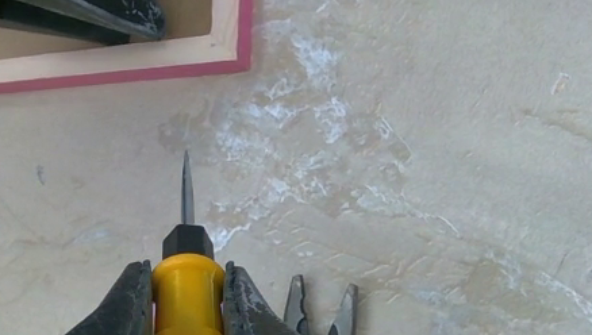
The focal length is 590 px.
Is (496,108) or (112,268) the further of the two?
(112,268)

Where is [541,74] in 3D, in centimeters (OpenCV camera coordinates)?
(10.0, -3.8, 26.4)

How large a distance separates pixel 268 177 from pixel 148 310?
0.181 m

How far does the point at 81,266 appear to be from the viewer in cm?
30.4

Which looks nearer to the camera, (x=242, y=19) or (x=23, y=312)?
(x=242, y=19)

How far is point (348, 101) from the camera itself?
282 mm

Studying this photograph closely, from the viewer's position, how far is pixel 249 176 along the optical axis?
0.289m

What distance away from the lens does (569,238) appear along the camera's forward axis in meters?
0.252

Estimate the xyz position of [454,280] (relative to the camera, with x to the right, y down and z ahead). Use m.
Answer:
(0.065, 0.048, 0.260)

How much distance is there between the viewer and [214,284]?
12.6cm

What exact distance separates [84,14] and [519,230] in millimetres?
201

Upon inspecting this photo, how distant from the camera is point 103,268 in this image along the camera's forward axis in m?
0.301

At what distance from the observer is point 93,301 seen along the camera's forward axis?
30.0 centimetres

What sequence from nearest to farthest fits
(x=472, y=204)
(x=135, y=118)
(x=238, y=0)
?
1. (x=472, y=204)
2. (x=238, y=0)
3. (x=135, y=118)

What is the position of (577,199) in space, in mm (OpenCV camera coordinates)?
(110, 13, 253)

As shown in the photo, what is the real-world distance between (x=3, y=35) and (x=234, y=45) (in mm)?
154

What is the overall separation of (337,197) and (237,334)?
18.3cm

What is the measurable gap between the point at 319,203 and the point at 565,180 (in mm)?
100

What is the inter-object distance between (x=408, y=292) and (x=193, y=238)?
146mm

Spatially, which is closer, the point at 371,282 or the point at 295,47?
the point at 371,282

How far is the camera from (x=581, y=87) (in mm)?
259

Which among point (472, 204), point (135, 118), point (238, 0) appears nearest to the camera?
point (472, 204)

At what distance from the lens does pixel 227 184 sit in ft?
0.953
